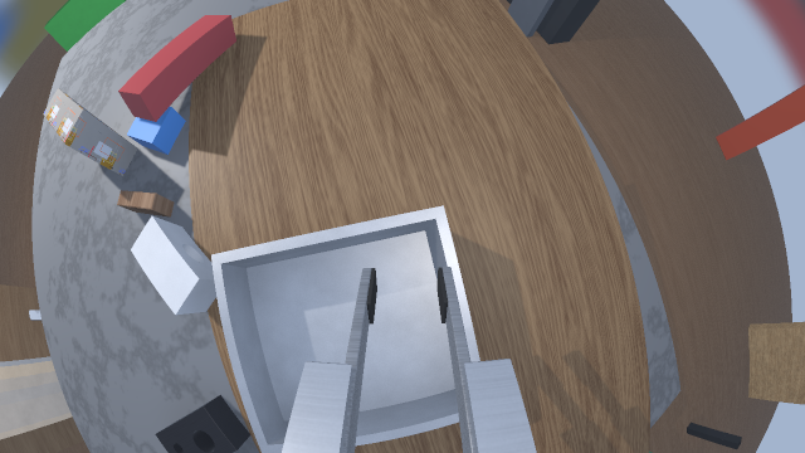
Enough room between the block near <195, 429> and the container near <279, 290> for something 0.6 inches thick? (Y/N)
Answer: Y
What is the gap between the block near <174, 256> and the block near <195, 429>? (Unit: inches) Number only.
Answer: 2.8
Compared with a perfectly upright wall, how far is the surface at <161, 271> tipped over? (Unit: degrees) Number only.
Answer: 90
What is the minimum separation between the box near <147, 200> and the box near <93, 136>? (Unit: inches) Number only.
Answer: 1.7
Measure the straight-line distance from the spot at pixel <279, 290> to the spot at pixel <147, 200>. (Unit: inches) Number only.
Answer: 5.5
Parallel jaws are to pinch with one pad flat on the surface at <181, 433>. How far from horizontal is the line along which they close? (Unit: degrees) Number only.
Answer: 90
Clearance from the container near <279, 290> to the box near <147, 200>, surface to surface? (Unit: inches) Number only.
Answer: 3.4
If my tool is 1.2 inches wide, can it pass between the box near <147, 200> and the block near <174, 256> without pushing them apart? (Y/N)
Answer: N
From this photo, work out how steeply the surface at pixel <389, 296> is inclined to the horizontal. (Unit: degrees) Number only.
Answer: 0
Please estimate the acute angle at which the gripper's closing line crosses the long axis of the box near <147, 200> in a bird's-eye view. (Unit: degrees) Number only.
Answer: 6
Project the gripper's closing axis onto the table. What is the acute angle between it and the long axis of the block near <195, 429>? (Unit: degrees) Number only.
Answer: 35
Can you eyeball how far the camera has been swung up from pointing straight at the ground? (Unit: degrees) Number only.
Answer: 12
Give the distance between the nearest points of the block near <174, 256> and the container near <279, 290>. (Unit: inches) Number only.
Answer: 0.6
